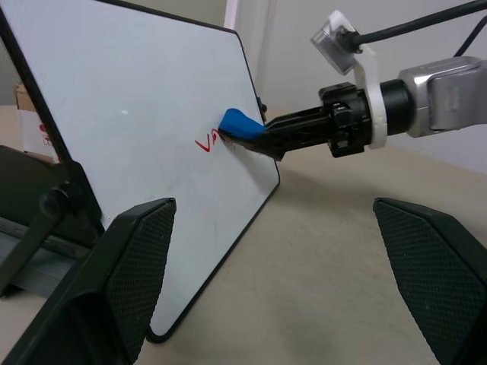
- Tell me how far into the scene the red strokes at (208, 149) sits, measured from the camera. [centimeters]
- 26.0 centimeters.
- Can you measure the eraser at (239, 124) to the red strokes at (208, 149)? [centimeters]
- 4.0 centimeters.
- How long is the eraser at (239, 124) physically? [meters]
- 0.039 meters.
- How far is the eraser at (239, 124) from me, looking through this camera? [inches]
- 10.9 inches.
